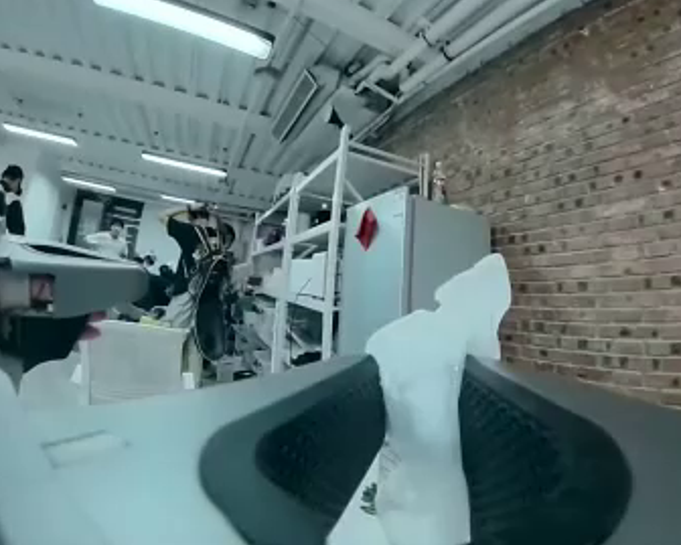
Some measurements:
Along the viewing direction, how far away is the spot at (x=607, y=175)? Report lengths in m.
That's 0.842 m.

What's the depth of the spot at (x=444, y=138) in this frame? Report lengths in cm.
175.2 cm or so.

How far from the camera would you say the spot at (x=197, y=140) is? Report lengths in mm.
Close to 4093 mm.

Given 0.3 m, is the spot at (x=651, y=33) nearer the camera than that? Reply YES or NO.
NO

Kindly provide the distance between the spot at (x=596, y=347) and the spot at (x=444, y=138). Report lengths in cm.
It comes to 148.6 cm.

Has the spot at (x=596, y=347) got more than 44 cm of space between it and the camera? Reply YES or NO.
YES

